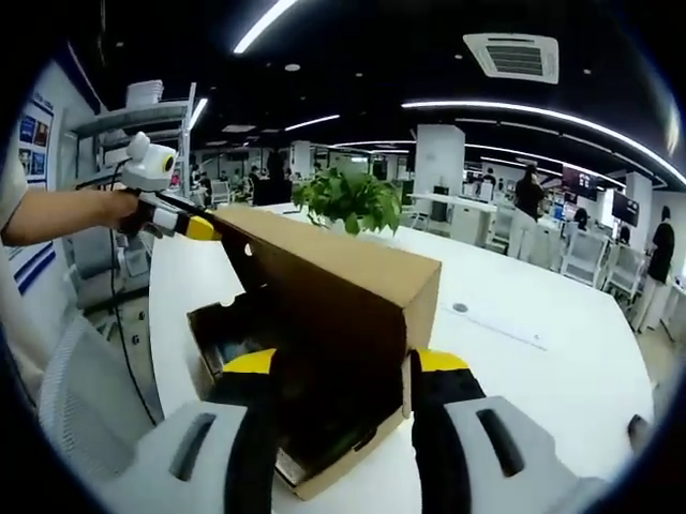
the spot at pixel (303, 216) depth:
1.35 m
more remote of the spot at pixel (220, 287) and the spot at pixel (267, 127):
the spot at pixel (267, 127)
estimated depth of the spot at pixel (515, 245):
2.16 m
point-to-point distance the spot at pixel (213, 85)–the spot at pixel (402, 153):
4.92 m
camera-to-spot at pixel (402, 153) distance:
5.65 m
the spot at pixel (213, 85) depth (from camera):
2.57 m
